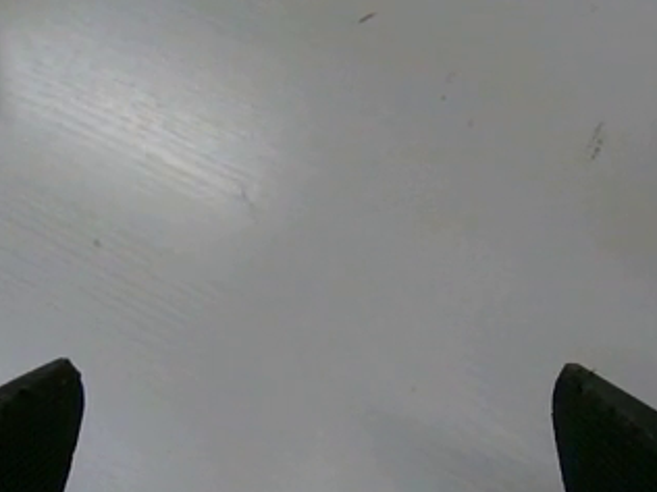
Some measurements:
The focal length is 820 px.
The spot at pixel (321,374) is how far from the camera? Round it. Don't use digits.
thirty-seven centimetres
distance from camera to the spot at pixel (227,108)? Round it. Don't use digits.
thirty-eight centimetres
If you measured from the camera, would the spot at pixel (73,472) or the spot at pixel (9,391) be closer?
the spot at pixel (9,391)
